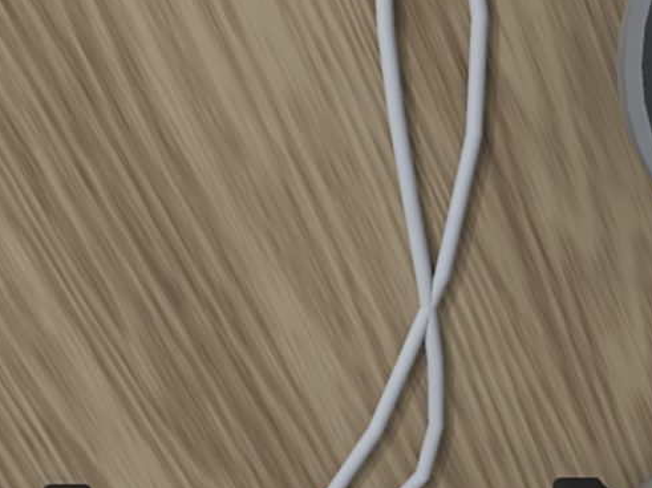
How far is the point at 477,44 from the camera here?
164 millimetres

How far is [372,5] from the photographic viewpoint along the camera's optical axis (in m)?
0.162

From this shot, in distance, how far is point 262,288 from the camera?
0.553 ft

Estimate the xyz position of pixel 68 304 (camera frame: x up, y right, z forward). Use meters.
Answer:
(-0.012, -0.053, 0.162)

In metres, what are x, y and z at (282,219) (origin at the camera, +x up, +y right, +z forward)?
(0.005, -0.009, 0.167)

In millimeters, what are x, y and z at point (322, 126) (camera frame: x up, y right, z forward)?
(24, -1, 165)

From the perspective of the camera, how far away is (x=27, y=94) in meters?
0.154

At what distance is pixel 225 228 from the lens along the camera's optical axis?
0.541 ft

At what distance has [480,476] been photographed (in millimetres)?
185

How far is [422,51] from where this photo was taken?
0.542ft

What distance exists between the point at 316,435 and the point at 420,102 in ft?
0.244

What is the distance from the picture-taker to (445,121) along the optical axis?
0.553 ft

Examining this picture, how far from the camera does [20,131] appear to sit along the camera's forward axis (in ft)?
0.508
